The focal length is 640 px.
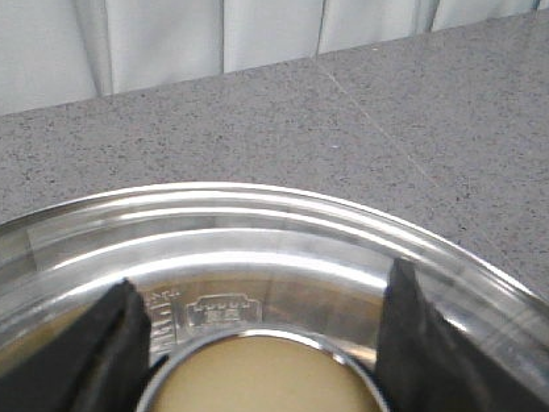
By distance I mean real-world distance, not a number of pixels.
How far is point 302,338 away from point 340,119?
1.366 feet

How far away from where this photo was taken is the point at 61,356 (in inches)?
3.53

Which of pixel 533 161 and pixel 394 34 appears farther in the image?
pixel 394 34

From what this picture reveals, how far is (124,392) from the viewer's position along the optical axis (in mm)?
102

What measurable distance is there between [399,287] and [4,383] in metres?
0.07

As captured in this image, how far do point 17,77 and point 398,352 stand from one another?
0.43 m

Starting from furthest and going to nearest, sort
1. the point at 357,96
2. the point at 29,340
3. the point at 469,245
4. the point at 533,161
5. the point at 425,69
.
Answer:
the point at 425,69, the point at 357,96, the point at 533,161, the point at 469,245, the point at 29,340

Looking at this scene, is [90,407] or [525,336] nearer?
[90,407]

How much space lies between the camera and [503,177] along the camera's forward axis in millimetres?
465

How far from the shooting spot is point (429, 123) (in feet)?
1.68

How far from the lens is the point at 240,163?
462 millimetres

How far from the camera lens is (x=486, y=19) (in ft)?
2.15

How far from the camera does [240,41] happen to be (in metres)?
0.54

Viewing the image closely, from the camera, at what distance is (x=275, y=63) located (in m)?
0.57

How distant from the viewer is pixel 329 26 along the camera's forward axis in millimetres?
573

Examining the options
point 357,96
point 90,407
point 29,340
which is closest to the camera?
point 90,407

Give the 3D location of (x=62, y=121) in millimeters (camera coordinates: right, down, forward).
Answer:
(-160, -64, 488)

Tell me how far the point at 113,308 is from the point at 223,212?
0.365 feet

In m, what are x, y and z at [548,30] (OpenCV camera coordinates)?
(0.272, -0.174, 0.640)

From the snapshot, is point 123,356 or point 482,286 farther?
point 482,286

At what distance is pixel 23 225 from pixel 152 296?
45 mm

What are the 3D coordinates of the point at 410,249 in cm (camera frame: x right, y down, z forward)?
(4.3, 1.4, 20.7)

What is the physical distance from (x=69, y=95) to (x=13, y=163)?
0.08 metres
